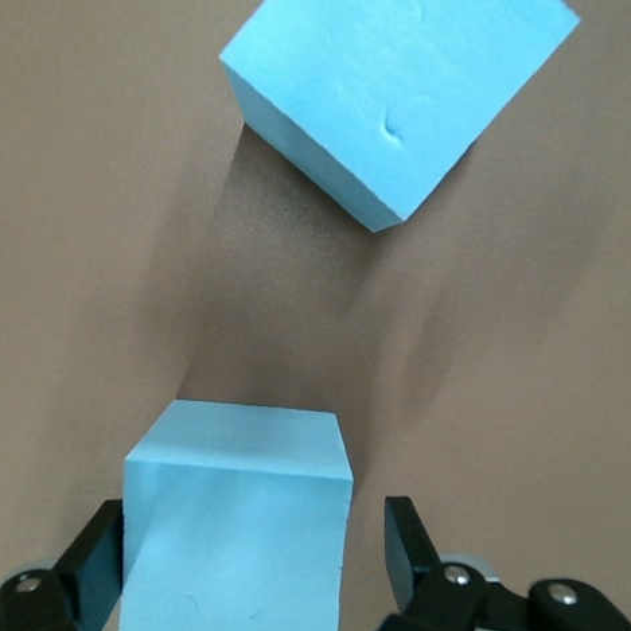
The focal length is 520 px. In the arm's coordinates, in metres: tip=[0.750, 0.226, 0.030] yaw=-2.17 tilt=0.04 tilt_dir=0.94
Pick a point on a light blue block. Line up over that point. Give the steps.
Light blue block: at (232, 530)
Spot straight below the gripper: (257, 514)
Error right in the picture ~ -0.004 m
Error up in the picture ~ 0.009 m, ignoring height (the point only appears below the landing spot because of the viewpoint)
Picture right, in the arm's axes = (cos(yaw), sin(yaw)) = (cos(-2.17), sin(-2.17)) = (-0.564, -0.826)
Picture up, in the arm's axes = (-sin(yaw), cos(yaw)) = (0.826, -0.564)
Move = error right * picture right + error up * picture up = -0.004 * (-0.564, -0.826) + 0.009 * (0.826, -0.564) = (0.010, -0.002) m
New position = tip + move = (0.750, 0.226) + (0.010, -0.002) = (0.760, 0.224) m
Distance to move = sqrt(0.010**2 + (-0.002)**2) = 0.010 m
Already lined up (within 0.02 m)? 0.010 < 0.02, so yes
